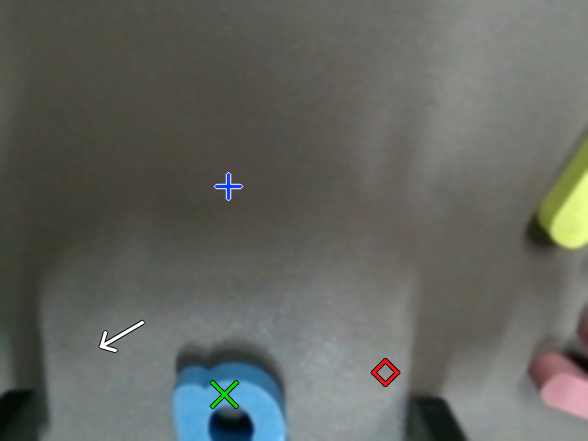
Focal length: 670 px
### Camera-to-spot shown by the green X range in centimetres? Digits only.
14.3

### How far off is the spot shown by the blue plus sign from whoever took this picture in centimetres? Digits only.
13.5

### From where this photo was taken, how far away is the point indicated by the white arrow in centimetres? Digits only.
14.6

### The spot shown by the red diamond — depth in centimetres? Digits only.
14.9

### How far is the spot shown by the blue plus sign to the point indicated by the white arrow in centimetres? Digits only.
4.6

